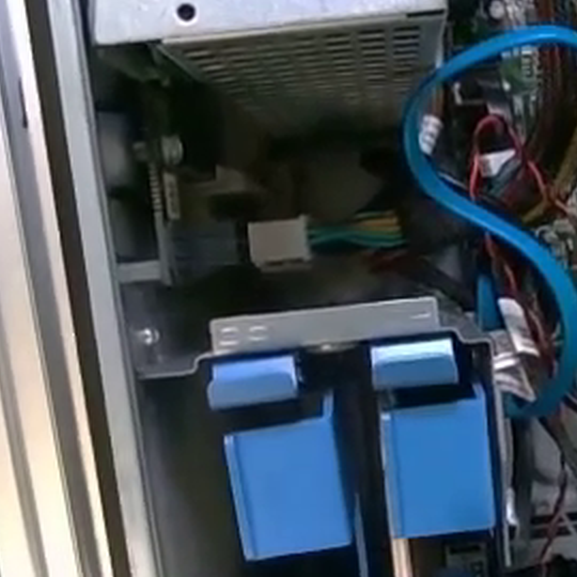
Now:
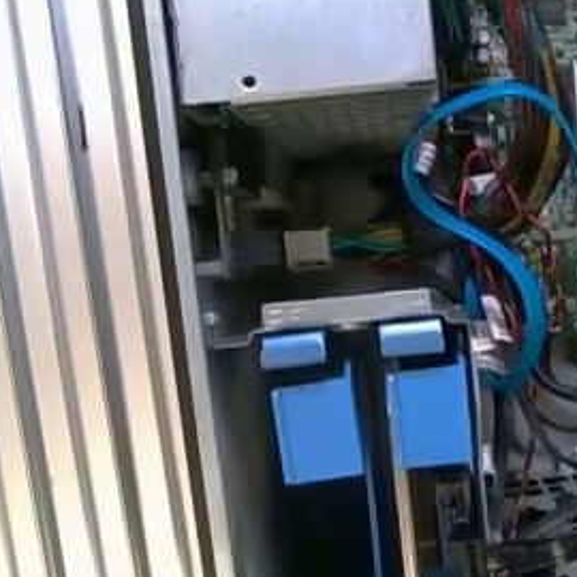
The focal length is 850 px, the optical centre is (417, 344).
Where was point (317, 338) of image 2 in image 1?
[286, 365]
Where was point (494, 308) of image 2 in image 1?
[516, 314]
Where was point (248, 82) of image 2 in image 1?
[186, 13]
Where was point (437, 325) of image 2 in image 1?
[447, 347]
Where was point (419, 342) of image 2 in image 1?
[425, 370]
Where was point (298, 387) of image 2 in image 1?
[260, 431]
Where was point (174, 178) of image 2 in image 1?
[80, 142]
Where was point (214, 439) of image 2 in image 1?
[145, 505]
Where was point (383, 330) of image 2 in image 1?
[376, 353]
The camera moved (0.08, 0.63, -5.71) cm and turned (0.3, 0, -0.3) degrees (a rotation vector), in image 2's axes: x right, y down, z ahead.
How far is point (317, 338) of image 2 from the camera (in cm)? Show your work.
Same point in image 1: (286, 365)
Lens distortion: small
Corrected for the turn = (286, 365) rotated by (-0.3, 0, 0.3) degrees = (286, 369)
Shift in x = 286 − 317 = -31 px
Pixels from centre = 286 − 417 = -131 px
Depth = (focal length × move right − pixels from centre × move ahead) / shift = (850 × 0.08 − (-131) × (-5.71)) / (-31) = (68 − 748.01) / (-31) = -680.01 / (-31) = 21.9 cm
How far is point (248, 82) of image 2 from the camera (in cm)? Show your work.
Same point in image 1: (186, 13)
Lens distortion: small
Corrected for the turn = (186, 13) rotated by (-0.3, 0, 0.3) degrees = (188, 17)
Shift in y = 17 − 82 = -65 px
Pixels from centre = 17 − 344 = -327 px
Depth = (focal length × move down − pixels from centre × move ahead) / shift = (850 × 0.63 − (-327) × (-5.71)) / (-65) = (535.5 − 1867.17) / (-65) = -1331.67 / (-65) = 20.5 cm
